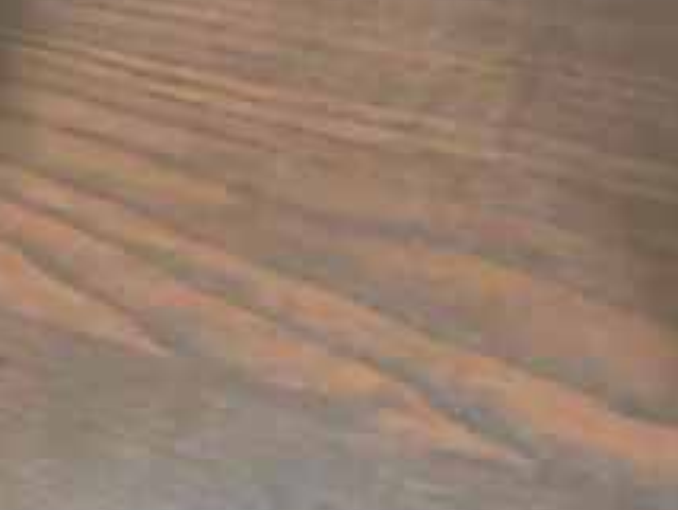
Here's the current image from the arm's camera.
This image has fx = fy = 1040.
distance camera to the spot at (x=157, y=425) (cm): 29.8
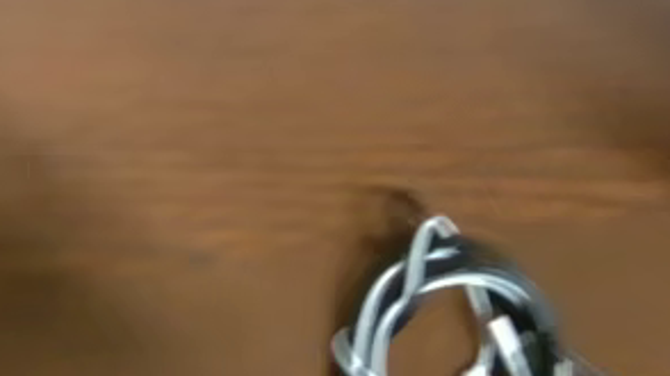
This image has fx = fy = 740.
distance camera to the spot at (x=611, y=352) (cm): 43.7
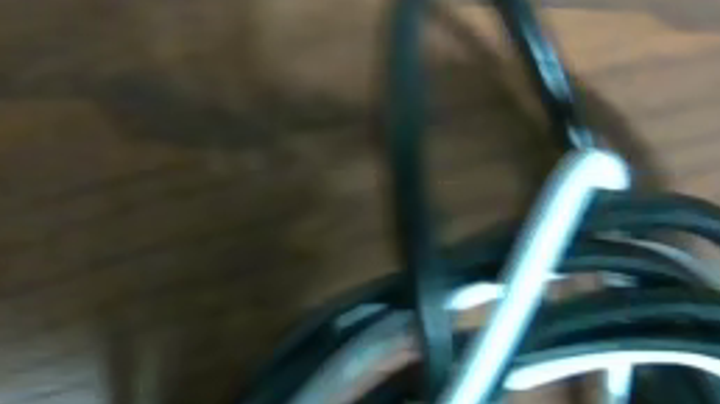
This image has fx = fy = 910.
distance camera to the spot at (x=118, y=118) (cm): 12.1
